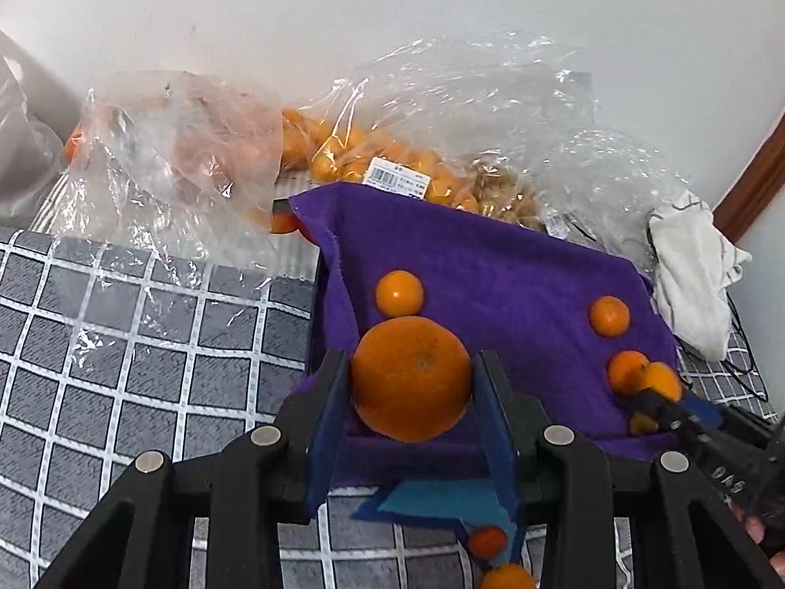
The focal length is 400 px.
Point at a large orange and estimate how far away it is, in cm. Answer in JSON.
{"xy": [408, 369], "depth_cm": 11.0}
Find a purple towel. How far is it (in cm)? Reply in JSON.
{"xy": [512, 290], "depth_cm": 34.8}
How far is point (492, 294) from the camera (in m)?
0.335
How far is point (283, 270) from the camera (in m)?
0.282
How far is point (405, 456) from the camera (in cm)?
18.9
